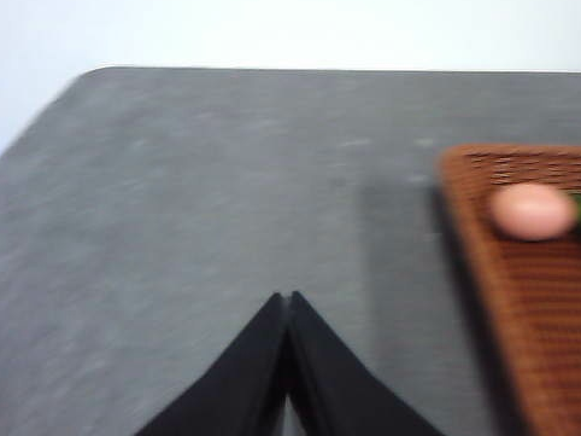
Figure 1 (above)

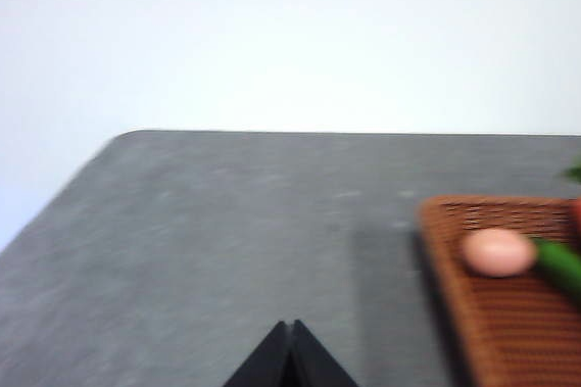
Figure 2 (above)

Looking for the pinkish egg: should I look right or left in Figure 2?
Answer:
right
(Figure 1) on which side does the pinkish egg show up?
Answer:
right
